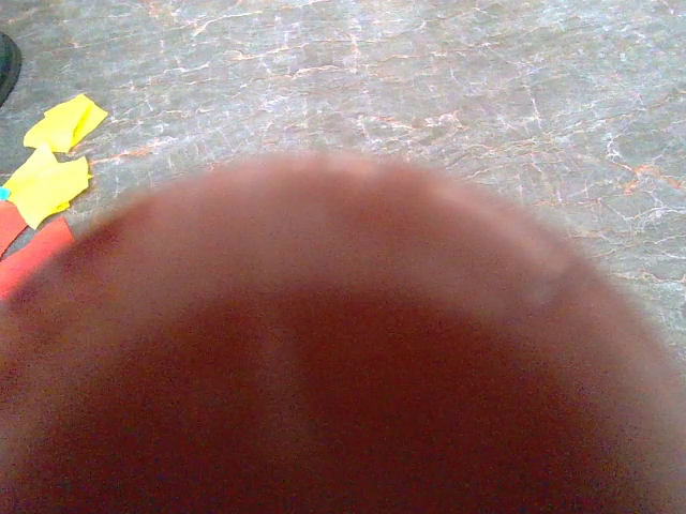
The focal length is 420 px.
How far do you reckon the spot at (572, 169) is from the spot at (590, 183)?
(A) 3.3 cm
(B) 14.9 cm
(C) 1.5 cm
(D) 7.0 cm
C
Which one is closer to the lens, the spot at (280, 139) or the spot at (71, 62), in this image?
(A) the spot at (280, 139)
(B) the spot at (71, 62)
A
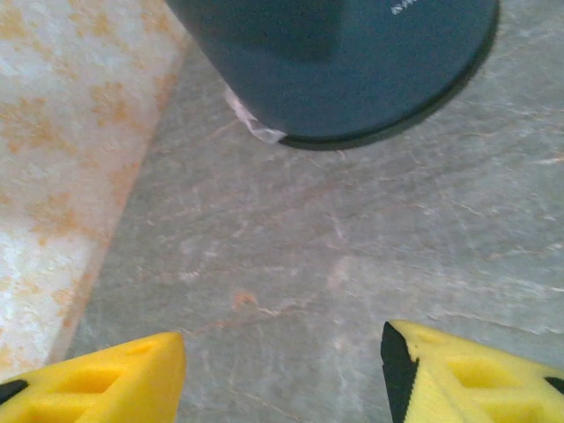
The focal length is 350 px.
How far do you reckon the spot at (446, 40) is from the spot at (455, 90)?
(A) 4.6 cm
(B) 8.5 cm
A
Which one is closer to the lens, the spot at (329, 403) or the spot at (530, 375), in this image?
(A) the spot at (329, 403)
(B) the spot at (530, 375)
B
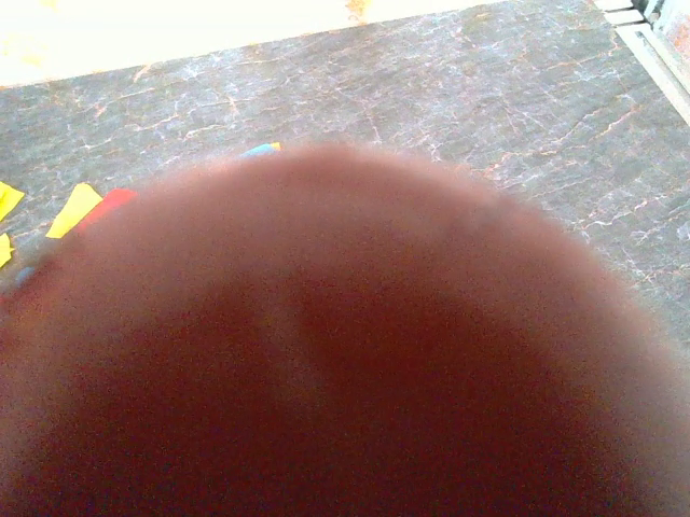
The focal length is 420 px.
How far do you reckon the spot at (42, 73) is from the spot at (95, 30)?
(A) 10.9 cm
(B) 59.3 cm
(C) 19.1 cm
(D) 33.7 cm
A
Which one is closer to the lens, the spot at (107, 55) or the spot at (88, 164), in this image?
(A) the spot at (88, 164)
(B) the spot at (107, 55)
A
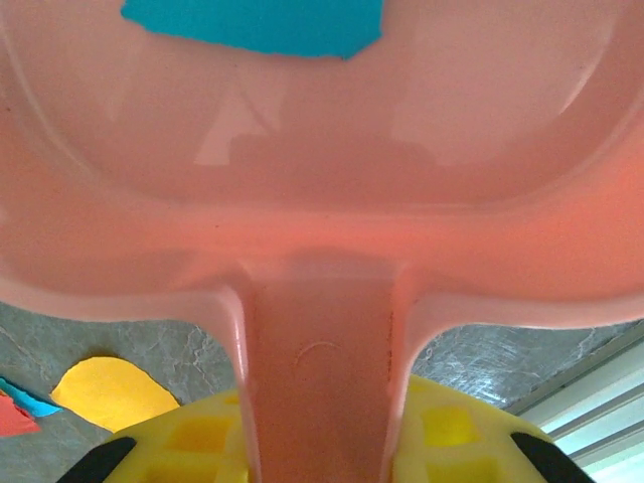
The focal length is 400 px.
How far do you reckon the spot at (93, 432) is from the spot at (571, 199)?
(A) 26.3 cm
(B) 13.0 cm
A
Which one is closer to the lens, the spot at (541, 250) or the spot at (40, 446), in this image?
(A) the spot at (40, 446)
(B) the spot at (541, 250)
B
